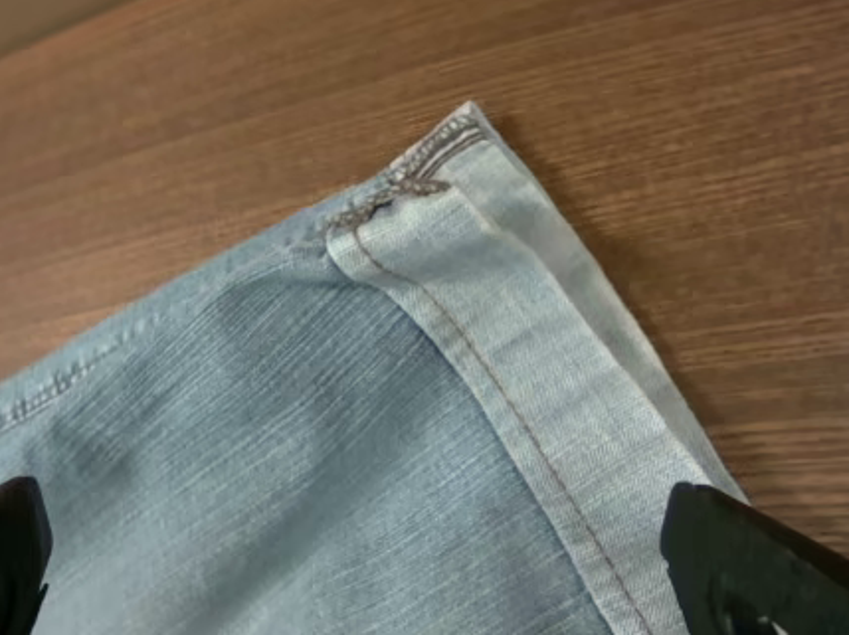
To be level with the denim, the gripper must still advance 7 centimetres.
